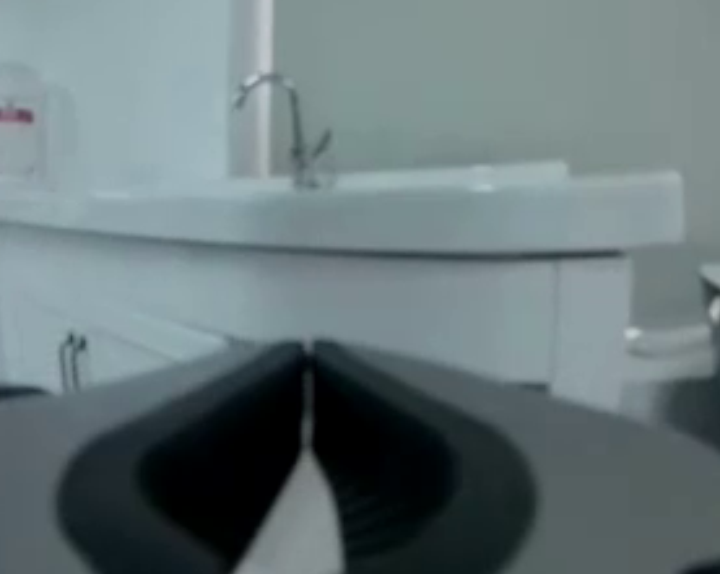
As far as I can tell, pixel (x=601, y=144) is 0.762 m from the camera.
As far as I can tell, pixel (x=175, y=177) is 1.013 m from the camera.
As far as I can tell, pixel (x=61, y=144) is 1.246 m from the camera.
As far as I can tell, pixel (x=144, y=63) is 0.974 m from the camera.
As far as I can tell, pixel (x=188, y=292) is 0.406 m from the camera.
